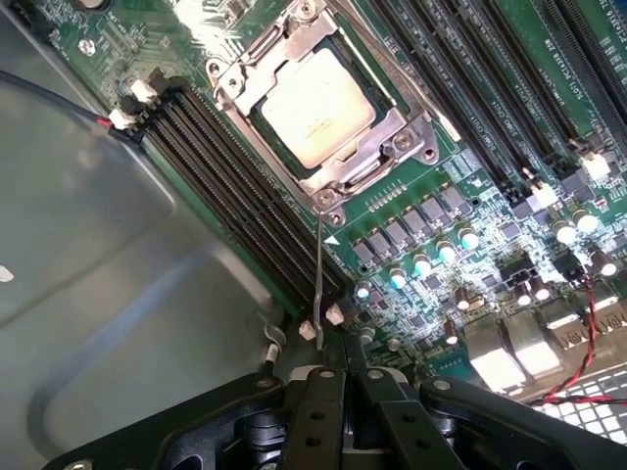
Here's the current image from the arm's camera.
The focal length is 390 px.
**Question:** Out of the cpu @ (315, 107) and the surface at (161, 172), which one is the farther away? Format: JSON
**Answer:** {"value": "surface at (161, 172)"}

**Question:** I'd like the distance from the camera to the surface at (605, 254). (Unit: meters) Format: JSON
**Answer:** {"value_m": 0.181}

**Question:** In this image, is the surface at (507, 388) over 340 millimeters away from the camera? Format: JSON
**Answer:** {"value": false}

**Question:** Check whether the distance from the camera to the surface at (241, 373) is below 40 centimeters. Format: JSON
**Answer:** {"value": true}

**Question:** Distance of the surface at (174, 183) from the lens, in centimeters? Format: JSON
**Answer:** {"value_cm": 21.7}

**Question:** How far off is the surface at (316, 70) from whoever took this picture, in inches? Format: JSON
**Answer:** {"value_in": 6.7}

